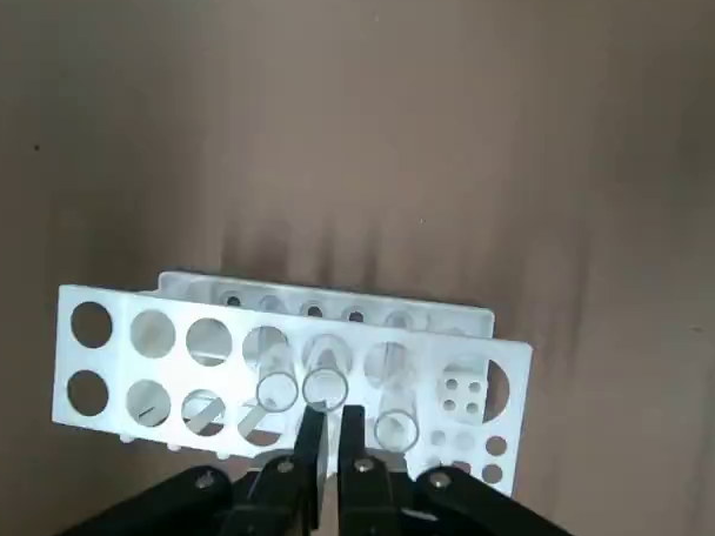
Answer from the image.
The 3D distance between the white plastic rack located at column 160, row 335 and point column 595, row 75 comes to 285 mm.
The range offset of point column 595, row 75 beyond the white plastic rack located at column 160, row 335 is 50 mm.
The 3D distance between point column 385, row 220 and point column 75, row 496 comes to 302 mm.
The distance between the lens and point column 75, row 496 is 333 mm.
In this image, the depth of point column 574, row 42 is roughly 270 mm.
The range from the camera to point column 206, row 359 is 215 mm.
